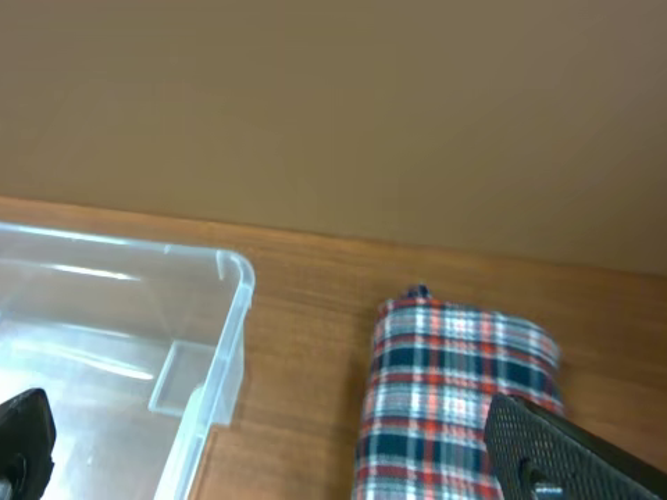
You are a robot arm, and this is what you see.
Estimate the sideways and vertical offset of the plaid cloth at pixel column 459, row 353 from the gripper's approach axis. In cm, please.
14.3 to the right / 15.8 down
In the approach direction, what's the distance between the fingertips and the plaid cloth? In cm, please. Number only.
22.6
